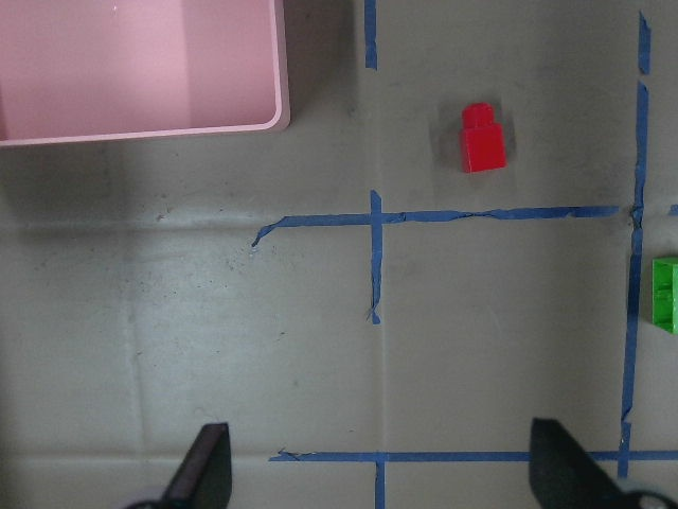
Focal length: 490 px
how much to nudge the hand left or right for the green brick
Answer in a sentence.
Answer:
The horizontal offset in the image from the tool tip to the green brick is 11.1 in right.
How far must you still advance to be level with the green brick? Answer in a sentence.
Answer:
Measured along the approach axis, the fingertips are short of the green brick by 11.5 in.
